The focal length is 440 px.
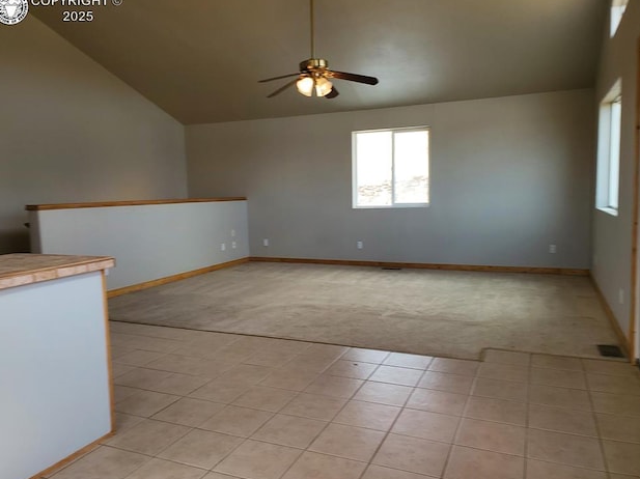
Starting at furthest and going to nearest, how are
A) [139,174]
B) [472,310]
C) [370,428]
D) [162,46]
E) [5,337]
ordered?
[139,174]
[162,46]
[472,310]
[370,428]
[5,337]

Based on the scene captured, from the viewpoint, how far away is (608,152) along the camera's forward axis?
4.94 meters

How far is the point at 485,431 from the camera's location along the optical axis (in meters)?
2.20

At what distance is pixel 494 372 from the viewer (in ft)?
9.56

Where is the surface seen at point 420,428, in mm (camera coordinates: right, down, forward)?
(510, 959, 2254)

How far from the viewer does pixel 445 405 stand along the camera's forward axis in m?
2.49

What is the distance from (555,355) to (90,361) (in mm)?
3007

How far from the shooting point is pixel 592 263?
18.5 feet

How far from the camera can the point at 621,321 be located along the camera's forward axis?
11.3ft

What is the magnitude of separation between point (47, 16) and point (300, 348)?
227 inches

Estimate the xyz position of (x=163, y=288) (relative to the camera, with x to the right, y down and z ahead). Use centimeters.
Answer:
(-207, 65, 590)

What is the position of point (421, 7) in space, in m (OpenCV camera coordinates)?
(1.08, -2.47, 4.71)

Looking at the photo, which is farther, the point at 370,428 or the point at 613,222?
the point at 613,222

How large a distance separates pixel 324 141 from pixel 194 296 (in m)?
3.48

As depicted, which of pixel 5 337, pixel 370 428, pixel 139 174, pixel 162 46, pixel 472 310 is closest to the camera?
pixel 5 337

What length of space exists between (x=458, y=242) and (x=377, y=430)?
4.87 metres

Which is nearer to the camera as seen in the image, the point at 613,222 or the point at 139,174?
the point at 613,222

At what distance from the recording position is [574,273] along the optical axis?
6.06 metres

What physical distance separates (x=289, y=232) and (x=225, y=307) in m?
3.18

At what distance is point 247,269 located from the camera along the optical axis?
7.37 metres

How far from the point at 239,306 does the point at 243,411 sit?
2.42 m

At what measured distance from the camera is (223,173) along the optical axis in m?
8.30

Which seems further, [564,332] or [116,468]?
[564,332]
